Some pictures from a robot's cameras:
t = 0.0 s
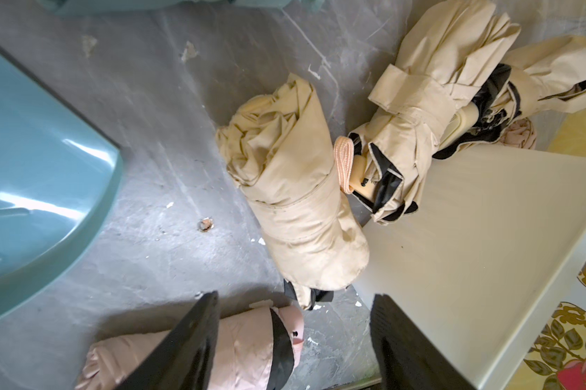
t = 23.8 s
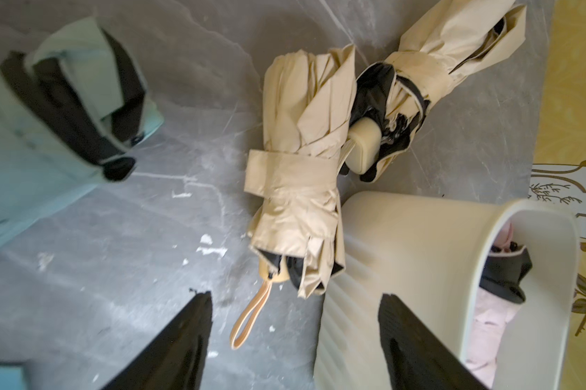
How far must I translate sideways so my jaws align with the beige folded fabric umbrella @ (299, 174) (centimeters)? right: 0.6
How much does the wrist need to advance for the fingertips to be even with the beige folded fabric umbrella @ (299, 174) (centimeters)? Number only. 8.3
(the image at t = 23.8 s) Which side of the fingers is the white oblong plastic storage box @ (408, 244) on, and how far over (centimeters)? right: 8.4
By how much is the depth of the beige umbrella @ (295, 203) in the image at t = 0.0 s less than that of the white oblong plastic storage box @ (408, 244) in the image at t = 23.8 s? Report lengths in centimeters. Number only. 3.7
